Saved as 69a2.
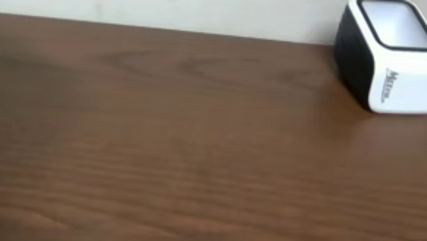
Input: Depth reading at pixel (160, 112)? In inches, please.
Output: In this image, the depth of pixel (160, 112) is roughly 17.6 inches.
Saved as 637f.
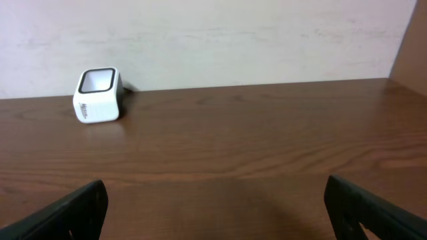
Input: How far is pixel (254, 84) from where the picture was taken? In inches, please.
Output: From the viewpoint of this photo, pixel (254, 84) is 22.9 inches away.
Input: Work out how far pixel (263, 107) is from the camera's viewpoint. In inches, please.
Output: The camera is separated from pixel (263, 107) by 18.7 inches.
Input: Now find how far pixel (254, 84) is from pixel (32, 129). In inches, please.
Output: Pixel (32, 129) and pixel (254, 84) are 20.5 inches apart.
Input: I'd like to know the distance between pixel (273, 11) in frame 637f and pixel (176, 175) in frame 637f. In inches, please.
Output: Taking depth into account, pixel (273, 11) in frame 637f and pixel (176, 175) in frame 637f are 16.3 inches apart.
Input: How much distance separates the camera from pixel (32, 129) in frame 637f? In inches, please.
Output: Pixel (32, 129) in frame 637f has a depth from the camera of 17.9 inches.
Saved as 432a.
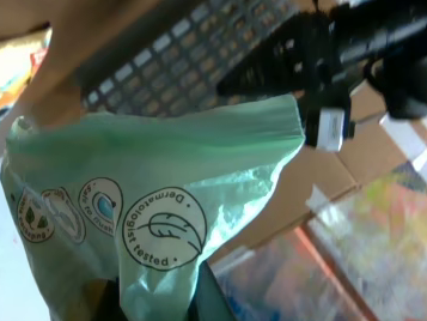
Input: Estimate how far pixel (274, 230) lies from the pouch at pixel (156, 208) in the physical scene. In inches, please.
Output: From the pouch at pixel (156, 208) to pixel (274, 230) it is 42.1 inches.
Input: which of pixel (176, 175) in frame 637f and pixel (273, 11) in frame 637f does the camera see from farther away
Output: Of pixel (176, 175) in frame 637f and pixel (273, 11) in frame 637f, the one farther from the camera is pixel (273, 11) in frame 637f.
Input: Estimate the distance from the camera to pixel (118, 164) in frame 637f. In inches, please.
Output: From where the picture was taken, pixel (118, 164) in frame 637f is about 13.6 inches away.
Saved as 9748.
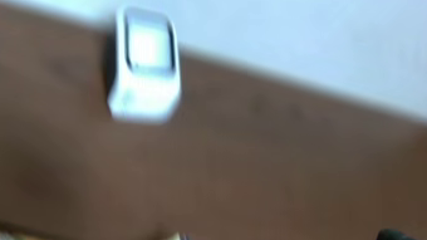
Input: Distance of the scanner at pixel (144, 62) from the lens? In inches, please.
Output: In this image, the depth of the scanner at pixel (144, 62) is roughly 20.2 inches.
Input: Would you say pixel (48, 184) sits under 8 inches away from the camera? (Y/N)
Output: N
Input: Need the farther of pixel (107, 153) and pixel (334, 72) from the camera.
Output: Of the two, pixel (107, 153) and pixel (334, 72), the farther is pixel (334, 72).
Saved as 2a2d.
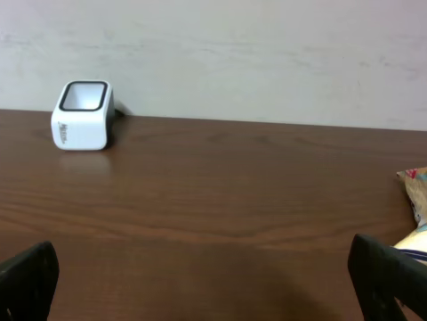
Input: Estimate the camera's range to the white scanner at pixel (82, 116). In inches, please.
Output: The white scanner at pixel (82, 116) has a depth from the camera of 17.6 inches.
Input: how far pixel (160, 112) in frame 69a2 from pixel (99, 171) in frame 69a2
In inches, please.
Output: The direct distance between pixel (160, 112) in frame 69a2 and pixel (99, 171) in frame 69a2 works out to 4.0 inches.
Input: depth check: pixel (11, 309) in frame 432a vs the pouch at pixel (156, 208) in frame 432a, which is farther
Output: Of pixel (11, 309) in frame 432a and the pouch at pixel (156, 208) in frame 432a, the one sitting further away is pixel (11, 309) in frame 432a.
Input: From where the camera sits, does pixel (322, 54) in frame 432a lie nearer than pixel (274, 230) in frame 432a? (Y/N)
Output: Y
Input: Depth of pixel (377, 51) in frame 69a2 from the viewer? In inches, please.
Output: Along the camera's viewing axis, pixel (377, 51) in frame 69a2 is 18.8 inches out.
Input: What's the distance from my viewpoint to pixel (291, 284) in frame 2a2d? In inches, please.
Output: The depth at pixel (291, 284) in frame 2a2d is 11.2 inches.
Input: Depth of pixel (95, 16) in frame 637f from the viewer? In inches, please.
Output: Measured from the camera, pixel (95, 16) in frame 637f is 19.3 inches away.
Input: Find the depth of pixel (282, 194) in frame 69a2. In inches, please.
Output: The photo places pixel (282, 194) in frame 69a2 at a depth of 15.0 inches.
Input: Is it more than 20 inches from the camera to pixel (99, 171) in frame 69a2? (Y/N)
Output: N
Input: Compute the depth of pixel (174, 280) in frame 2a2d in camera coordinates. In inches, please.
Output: The camera is separated from pixel (174, 280) in frame 2a2d by 11.0 inches.
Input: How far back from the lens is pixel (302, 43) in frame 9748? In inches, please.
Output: Pixel (302, 43) in frame 9748 sits 27.4 inches from the camera.
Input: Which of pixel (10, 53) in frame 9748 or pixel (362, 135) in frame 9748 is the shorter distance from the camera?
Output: Of pixel (10, 53) in frame 9748 and pixel (362, 135) in frame 9748, the camera is closer to pixel (10, 53) in frame 9748.
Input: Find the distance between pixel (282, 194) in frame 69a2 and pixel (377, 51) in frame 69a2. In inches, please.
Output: Pixel (377, 51) in frame 69a2 lies at a distance from pixel (282, 194) in frame 69a2 of about 7.5 inches.
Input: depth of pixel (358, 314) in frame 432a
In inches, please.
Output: The distance between the lens and pixel (358, 314) in frame 432a is 46.1 inches.
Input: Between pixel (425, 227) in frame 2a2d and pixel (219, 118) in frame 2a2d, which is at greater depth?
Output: In terms of distance to the camera, between pixel (425, 227) in frame 2a2d and pixel (219, 118) in frame 2a2d the larger belongs to pixel (219, 118) in frame 2a2d.
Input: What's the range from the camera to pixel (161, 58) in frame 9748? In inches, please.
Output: Pixel (161, 58) in frame 9748 lies at roughly 20.7 inches from the camera.
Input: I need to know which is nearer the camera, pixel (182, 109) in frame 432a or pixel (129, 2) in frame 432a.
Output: Of pixel (182, 109) in frame 432a and pixel (129, 2) in frame 432a, nearest the camera position is pixel (129, 2) in frame 432a.
